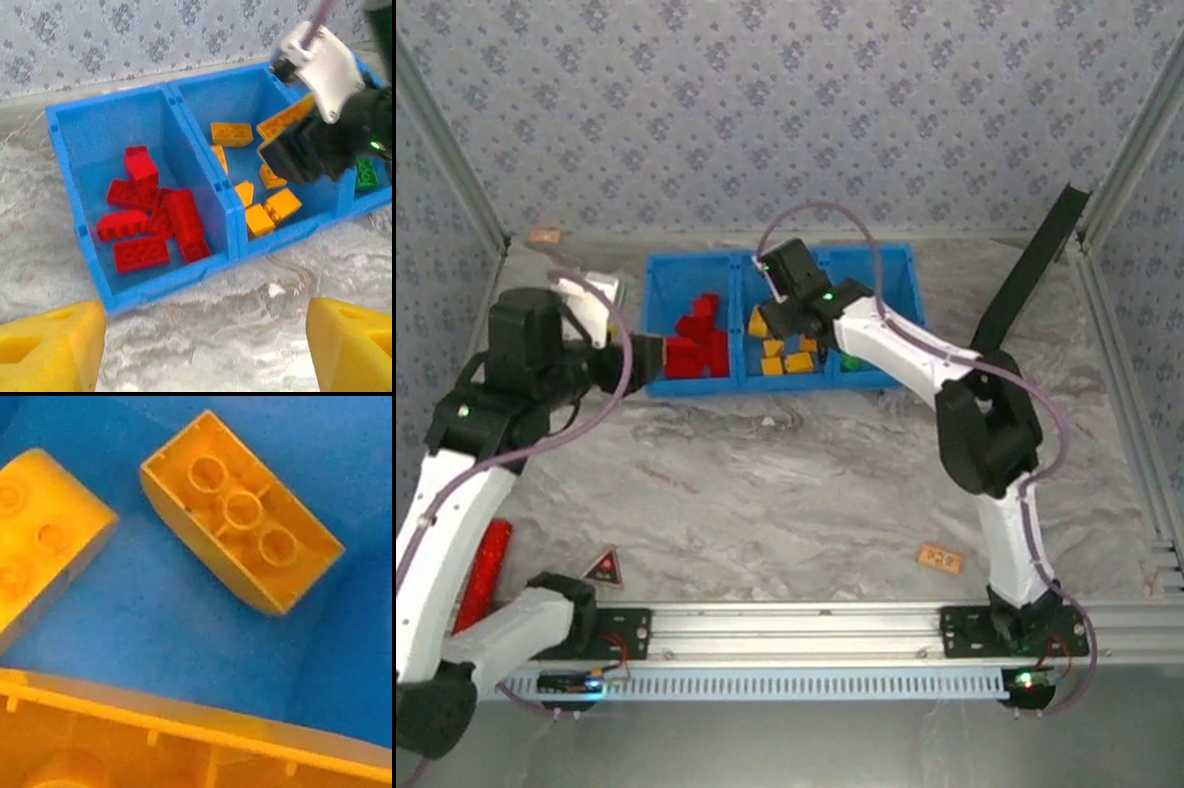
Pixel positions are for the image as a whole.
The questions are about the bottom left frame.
Can you tell how far the orange-yellow oblong plastic brick seen at (175,760) is from the camera?
approximately 0.082 m

Is the spot at pixel (361,671) more than 0.097 m from where the picture was taken?
yes

In three-dimensional space, how far apart are the orange-yellow oblong plastic brick seen at (175,760) and the spot at pixel (69,495)?
approximately 0.122 m

What's the distance from my viewpoint to the spot at pixel (387,419)?
approximately 0.178 m

Need depth of the spot at pixel (131,587) from the camera.
approximately 0.225 m

What depth does the camera see the spot at pixel (71,591) at?
approximately 0.220 m

